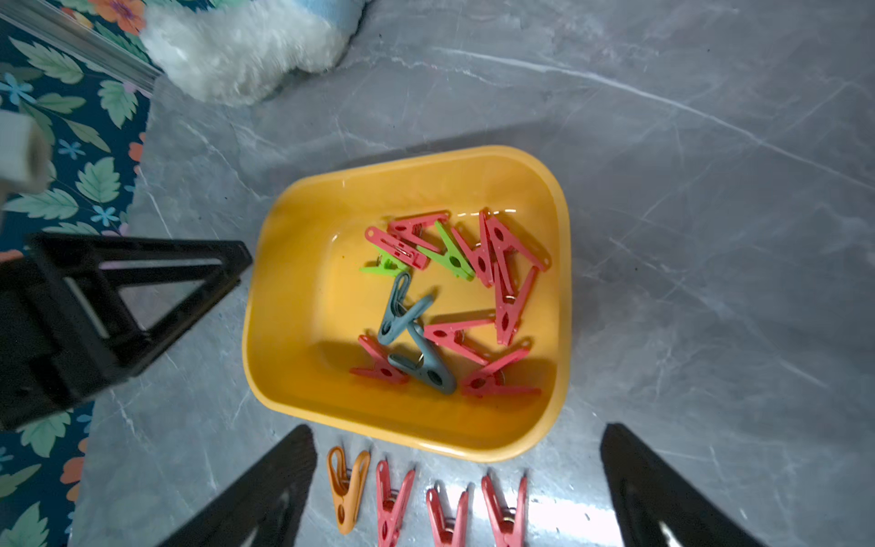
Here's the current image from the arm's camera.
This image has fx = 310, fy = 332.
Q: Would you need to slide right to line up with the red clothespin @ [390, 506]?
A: No.
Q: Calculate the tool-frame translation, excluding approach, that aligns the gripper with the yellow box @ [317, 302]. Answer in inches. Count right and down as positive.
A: (-5.0, 2.8)
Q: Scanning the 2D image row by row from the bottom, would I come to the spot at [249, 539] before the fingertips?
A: Yes.
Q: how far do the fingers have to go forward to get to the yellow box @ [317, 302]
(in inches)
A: 7.1
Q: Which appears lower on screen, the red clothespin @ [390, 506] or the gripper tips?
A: The red clothespin @ [390, 506].
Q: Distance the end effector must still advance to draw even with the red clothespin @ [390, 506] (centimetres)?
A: 7.0
